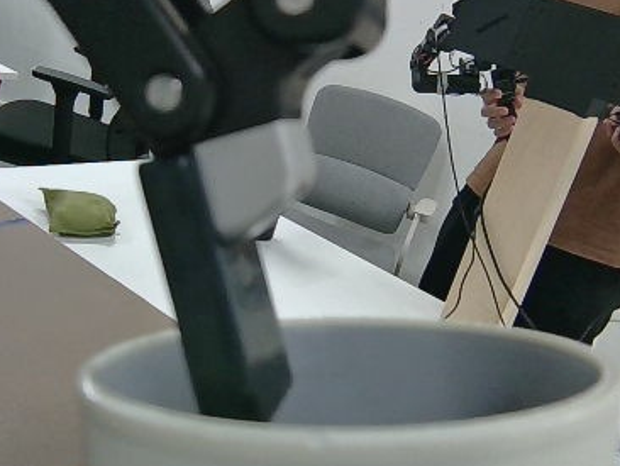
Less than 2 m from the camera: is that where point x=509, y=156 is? Yep
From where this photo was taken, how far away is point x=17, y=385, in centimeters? 66.0 cm
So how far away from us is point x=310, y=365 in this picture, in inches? 6.8 in
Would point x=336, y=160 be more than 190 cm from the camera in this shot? Yep
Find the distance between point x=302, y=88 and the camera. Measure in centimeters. 13.2 cm
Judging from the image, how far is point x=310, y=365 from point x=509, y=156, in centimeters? 112.5 cm
